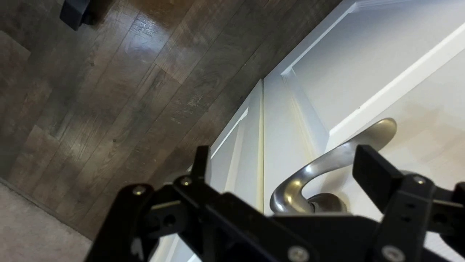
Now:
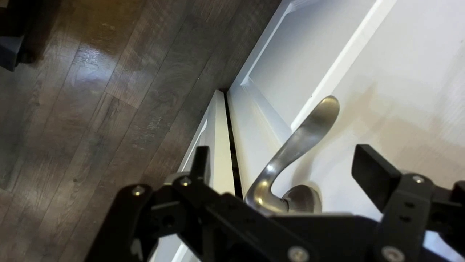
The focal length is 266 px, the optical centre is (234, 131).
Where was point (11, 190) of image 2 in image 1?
[59, 139]
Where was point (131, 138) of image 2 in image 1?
[171, 111]
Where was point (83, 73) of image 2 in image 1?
[137, 42]
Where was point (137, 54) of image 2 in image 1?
[190, 31]
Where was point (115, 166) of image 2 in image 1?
[152, 134]
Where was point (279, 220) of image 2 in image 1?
on the gripper
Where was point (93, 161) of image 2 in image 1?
[133, 126]
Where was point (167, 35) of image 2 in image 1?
[222, 17]
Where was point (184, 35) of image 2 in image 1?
[239, 19]
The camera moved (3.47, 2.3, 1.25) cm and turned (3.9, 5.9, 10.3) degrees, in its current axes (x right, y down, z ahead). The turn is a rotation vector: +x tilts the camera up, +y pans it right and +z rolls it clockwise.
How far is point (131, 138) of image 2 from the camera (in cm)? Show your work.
Match in image 1: (171, 111)
Lens distortion: small
Corrected for the turn = (171, 111) rotated by (-3.9, -5.9, -10.3) degrees = (140, 143)
Shift in x = 140 - 131 = 9 px, too small to triangulate
Depth by eye: about 118.2 cm
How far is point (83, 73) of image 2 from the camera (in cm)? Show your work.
Match in image 1: (137, 42)
Lens distortion: small
Corrected for the turn = (137, 42) rotated by (-3.9, -5.9, -10.3) degrees = (93, 80)
Shift in x = 93 - 83 = 10 px
Pixels from centre = 93 - 234 = -141 px
Depth = (focal length * move right - pixels from centre * move ahead) / shift = (266 * 3.47 - (-141) * 1.25) / 10 = (923.02 - (-176.25)) / 10 = 1099.27 / 10 = 109.9 cm
